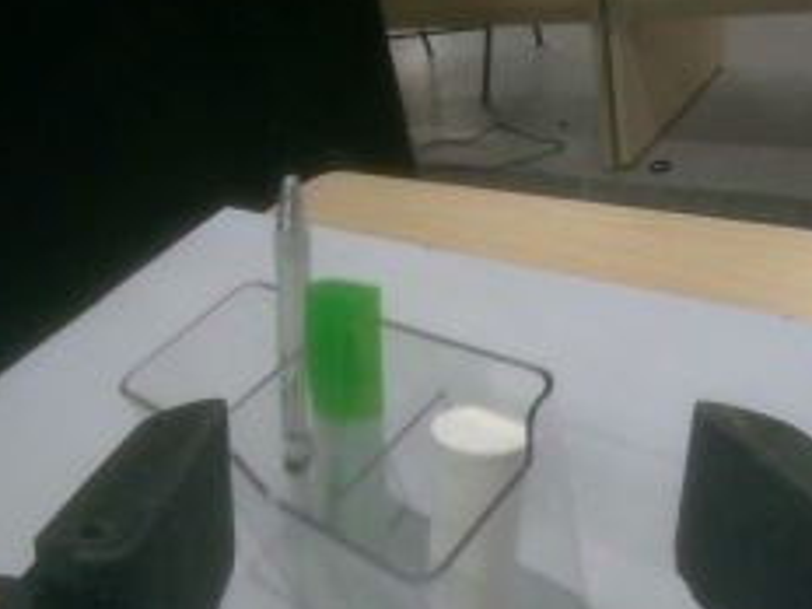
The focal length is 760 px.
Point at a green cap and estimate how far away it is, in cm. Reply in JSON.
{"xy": [344, 330], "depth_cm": 22.2}
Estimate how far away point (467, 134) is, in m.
2.108
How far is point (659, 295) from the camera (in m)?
0.359
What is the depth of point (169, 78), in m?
1.146
